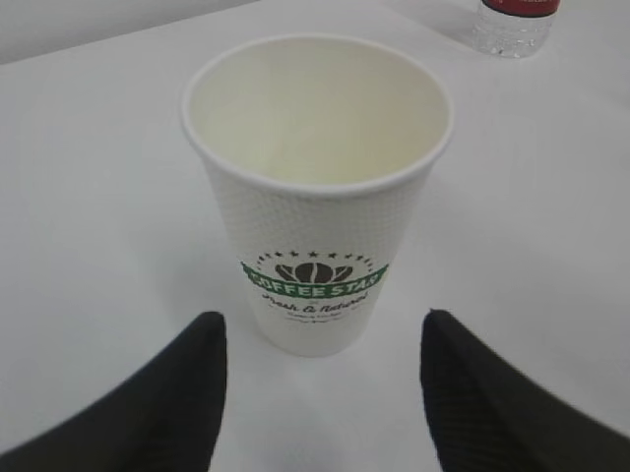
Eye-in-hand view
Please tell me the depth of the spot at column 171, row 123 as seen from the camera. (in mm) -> 340 millimetres
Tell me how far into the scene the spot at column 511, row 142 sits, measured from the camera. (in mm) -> 332 millimetres
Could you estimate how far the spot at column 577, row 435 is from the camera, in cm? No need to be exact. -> 7 centimetres
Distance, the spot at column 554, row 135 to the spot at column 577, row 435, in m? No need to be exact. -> 0.31 metres
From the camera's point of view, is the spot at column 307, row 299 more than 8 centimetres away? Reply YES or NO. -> YES
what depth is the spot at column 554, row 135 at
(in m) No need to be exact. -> 0.34 metres
